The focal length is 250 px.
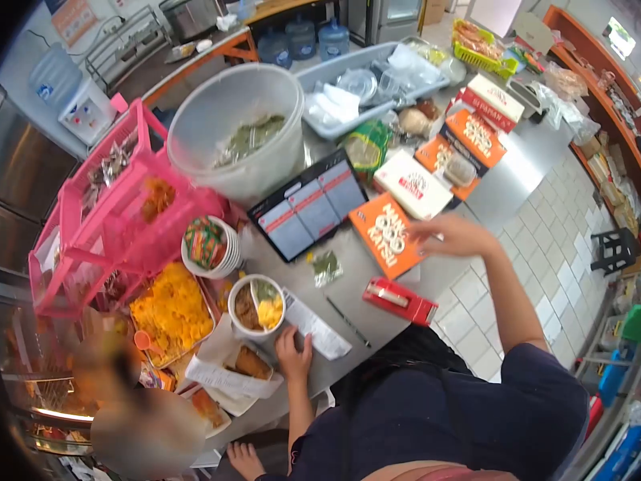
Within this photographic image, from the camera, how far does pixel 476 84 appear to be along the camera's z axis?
48.3 cm

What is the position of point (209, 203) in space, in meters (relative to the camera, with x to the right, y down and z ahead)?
(-0.281, -0.090, 0.576)

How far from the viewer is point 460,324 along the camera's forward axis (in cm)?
126.2

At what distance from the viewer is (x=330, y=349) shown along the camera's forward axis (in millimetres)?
524

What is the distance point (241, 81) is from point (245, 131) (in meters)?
0.153

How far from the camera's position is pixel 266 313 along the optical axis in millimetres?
503

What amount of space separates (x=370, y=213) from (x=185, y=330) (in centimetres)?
54.8

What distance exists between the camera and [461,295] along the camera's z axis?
130.9cm

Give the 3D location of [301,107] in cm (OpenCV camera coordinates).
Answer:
(-3.9, -24.5, 40.7)

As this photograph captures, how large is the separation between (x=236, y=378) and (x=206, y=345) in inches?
3.72

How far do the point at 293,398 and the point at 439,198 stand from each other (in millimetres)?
570

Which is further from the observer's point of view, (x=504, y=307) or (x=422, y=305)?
(x=422, y=305)

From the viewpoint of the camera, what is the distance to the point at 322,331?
544mm

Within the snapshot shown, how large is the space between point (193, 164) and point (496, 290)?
68.6 cm

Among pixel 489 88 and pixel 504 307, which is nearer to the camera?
pixel 504 307

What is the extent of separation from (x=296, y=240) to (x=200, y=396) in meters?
0.489

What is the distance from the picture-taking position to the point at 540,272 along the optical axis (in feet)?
4.050

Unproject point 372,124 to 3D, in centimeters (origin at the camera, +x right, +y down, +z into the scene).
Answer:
(12.4, -28.4, 54.9)

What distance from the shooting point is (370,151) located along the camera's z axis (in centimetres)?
57.0

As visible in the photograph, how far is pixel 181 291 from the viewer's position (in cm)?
55.0

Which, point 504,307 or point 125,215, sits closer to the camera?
point 504,307
